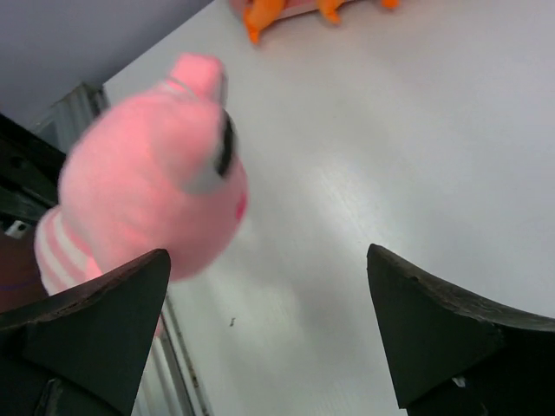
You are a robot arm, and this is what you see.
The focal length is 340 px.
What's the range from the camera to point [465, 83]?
44.9 centimetres

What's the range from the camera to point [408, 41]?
49.7 centimetres

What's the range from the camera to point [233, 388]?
42.9 centimetres

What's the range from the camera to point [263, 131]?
53.5 centimetres

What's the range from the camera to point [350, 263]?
42.9 centimetres

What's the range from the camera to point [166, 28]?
71.0 centimetres

